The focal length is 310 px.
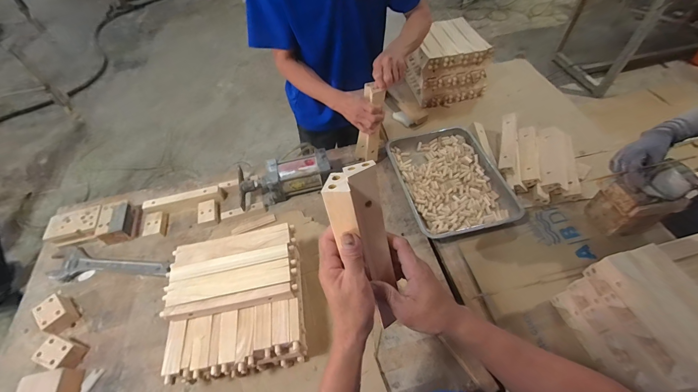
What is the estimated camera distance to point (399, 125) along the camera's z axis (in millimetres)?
1144

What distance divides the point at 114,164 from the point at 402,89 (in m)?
2.12

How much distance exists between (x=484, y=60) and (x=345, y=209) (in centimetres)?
102.1

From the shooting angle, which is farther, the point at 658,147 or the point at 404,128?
the point at 404,128

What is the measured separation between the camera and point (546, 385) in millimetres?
388

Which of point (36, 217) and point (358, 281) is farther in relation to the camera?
point (36, 217)

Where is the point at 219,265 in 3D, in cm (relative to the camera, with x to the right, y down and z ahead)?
(-27.5, 14.8, 66.6)

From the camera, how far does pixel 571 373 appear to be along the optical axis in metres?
0.39

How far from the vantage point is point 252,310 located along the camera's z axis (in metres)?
0.64

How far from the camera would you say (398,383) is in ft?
2.14

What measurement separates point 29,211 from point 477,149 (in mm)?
2686

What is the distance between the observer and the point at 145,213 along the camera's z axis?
92.7cm

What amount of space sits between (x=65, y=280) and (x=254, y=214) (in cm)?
51.6

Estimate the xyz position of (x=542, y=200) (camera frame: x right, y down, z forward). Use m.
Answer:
(0.558, 0.012, 0.900)

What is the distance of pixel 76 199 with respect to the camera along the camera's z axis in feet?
6.54

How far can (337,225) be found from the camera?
1.221 ft

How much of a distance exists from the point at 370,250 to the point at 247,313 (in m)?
0.37

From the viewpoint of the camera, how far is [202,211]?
92.2 cm

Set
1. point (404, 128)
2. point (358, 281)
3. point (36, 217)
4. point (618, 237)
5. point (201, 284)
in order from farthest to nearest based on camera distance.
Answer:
1. point (36, 217)
2. point (404, 128)
3. point (618, 237)
4. point (201, 284)
5. point (358, 281)

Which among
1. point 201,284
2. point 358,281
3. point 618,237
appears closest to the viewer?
point 358,281

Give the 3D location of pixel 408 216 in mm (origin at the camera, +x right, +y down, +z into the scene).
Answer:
(169, 59, 893)

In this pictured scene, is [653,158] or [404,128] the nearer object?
[653,158]

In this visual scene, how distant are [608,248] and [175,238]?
1.20 meters
